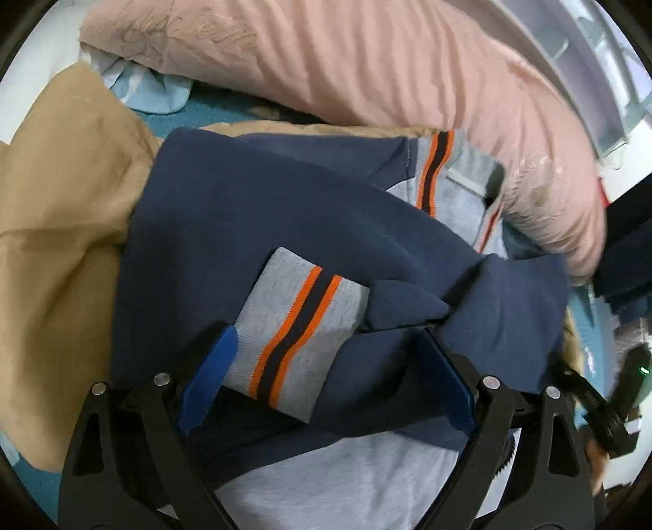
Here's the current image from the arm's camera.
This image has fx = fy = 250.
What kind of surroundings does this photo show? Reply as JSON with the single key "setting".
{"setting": "a heap of clothes and fabric indoors"}

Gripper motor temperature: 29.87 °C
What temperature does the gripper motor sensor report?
29.87 °C

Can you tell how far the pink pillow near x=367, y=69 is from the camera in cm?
15.2

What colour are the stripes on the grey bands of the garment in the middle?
The stripes are orange and black.

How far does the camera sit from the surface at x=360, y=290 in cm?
11.5

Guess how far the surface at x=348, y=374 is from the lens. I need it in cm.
10.0

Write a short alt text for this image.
Dark gripper jaws reach toward a bunched-up garment with striped bands, lying among other soft fabric items.

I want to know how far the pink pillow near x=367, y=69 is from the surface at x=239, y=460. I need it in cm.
25.6

